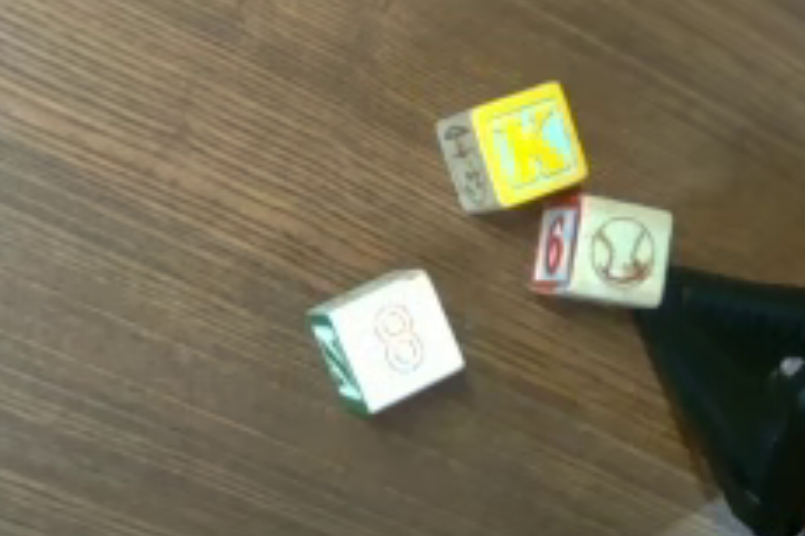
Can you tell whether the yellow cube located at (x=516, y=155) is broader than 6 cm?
Nope.
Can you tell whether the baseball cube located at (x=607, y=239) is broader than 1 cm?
Yep.
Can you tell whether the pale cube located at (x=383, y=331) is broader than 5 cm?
Nope.
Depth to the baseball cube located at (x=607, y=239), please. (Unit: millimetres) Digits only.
329
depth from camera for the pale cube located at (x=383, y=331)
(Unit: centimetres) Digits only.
30.6
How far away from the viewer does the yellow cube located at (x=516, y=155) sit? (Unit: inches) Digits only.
12.6
